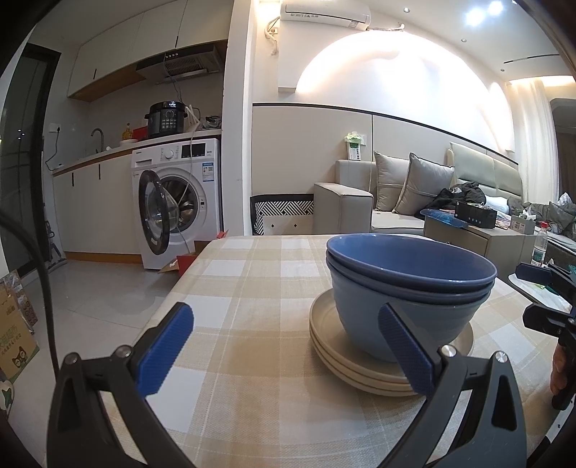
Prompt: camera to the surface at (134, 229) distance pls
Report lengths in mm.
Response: 1368 mm

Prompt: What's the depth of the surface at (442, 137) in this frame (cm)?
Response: 169.9 cm

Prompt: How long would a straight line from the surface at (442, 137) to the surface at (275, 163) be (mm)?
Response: 1786 mm

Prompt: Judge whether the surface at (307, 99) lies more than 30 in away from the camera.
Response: yes

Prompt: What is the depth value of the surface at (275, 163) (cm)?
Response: 174.9 cm

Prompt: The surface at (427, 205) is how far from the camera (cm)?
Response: 131.8 cm

